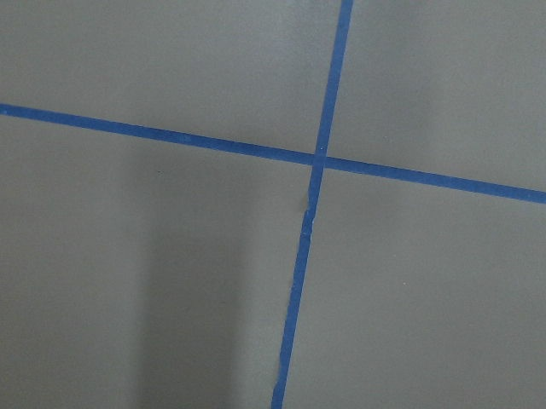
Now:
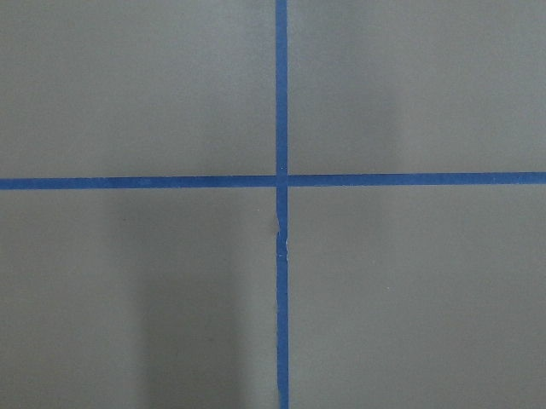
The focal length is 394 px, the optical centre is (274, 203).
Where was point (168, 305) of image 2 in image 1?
[187, 262]
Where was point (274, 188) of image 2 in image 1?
[310, 167]
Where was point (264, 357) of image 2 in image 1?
[272, 328]
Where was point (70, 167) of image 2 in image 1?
[113, 111]
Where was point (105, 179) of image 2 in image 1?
[146, 129]
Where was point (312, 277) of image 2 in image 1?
[332, 259]
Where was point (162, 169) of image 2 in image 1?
[203, 129]
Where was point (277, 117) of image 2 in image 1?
[326, 97]
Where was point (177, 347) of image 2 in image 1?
[189, 303]
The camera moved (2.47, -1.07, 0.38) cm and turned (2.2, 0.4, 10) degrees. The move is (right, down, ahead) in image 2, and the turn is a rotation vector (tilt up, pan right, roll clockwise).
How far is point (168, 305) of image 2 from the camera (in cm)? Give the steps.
In image 1: (187, 262)
Lens distortion: small
With the camera's turn undone = (187, 262) rotated by (-2.2, -0.4, -10) degrees = (196, 292)
Disparity in x = 196 - 168 = 28 px
Pixels from centre = 196 - 274 = -78 px
Depth = (focal length * move right - pixels from centre * move ahead) / disparity = (394 * 2.47 - (-78) * 0.38) / 28 = (973.18 - (-29.64)) / 28 = 1002.82 / 28 = 35.8 cm
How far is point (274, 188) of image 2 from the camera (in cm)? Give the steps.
In image 1: (310, 167)
Lens distortion: small
With the camera's turn undone = (310, 167) rotated by (-2.2, -0.4, -10) degrees = (302, 177)
Disparity in x = 302 - 274 = 28 px
Pixels from centre = 302 - 274 = 28 px
Depth = (focal length * move right - pixels from centre * move ahead) / disparity = (394 * 2.47 - 28 * 0.38) / 28 = (973.18 - 10.64) / 28 = 962.54 / 28 = 34.4 cm
